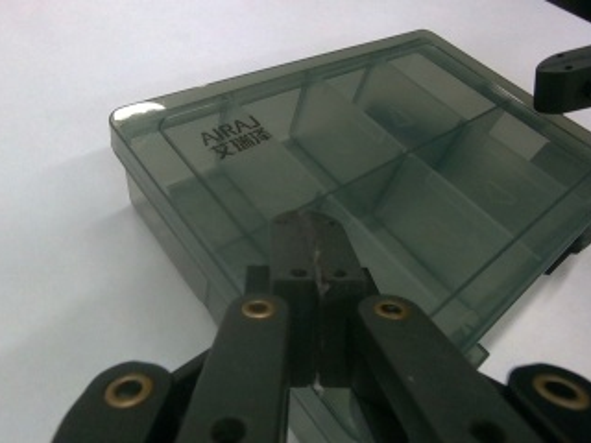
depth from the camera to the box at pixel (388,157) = 6.8 inches
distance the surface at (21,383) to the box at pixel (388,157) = 6.2 inches
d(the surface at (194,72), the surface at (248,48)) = 2.0 inches
